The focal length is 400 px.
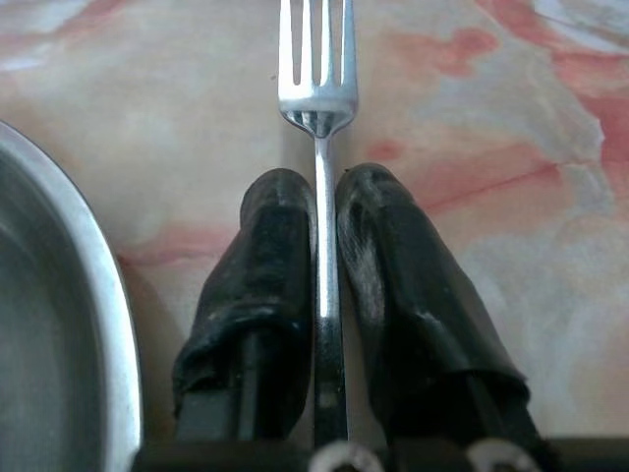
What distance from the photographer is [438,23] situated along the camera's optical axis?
0.185 metres

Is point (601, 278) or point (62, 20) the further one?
point (62, 20)

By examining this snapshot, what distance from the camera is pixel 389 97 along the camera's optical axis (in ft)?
0.505

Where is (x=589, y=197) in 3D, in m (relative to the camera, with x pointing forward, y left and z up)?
(0.131, -0.094, 0.012)

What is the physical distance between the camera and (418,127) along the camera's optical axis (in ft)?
0.476

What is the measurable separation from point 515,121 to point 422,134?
4.0 centimetres

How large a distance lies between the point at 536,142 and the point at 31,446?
172mm

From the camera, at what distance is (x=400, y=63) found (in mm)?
169

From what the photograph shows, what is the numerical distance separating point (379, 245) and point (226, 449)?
0.126 feet

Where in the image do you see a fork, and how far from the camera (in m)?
(318, 99), 0.121 m

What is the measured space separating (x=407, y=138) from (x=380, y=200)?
6.9cm

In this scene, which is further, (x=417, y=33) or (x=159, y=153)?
(x=417, y=33)

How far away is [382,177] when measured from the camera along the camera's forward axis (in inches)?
3.86

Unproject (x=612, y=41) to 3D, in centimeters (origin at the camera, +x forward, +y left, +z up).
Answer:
(18.2, -14.0, 8.8)

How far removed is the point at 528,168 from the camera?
0.449 feet

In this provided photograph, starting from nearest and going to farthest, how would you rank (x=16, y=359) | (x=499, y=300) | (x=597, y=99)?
1. (x=16, y=359)
2. (x=499, y=300)
3. (x=597, y=99)

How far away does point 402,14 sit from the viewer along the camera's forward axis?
0.188 metres

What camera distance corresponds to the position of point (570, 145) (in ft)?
0.475
